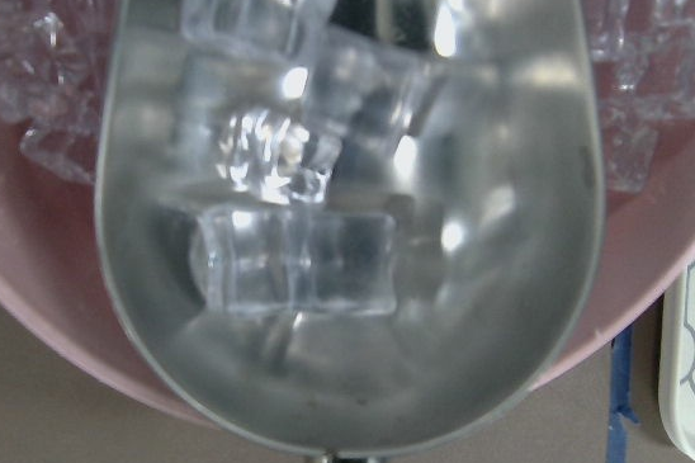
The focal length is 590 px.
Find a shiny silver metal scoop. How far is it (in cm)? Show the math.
Location: (490, 189)
Endpoints: (97, 195), (603, 195)
Size in the image = 603 - 97 = 506 px
True size ~ 10.8 cm
Distance = focal length * true size / size in the image = 590 * 10.8 / 506 = 12.6 cm
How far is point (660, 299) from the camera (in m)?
0.25
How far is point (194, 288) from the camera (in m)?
0.12
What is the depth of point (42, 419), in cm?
20.0
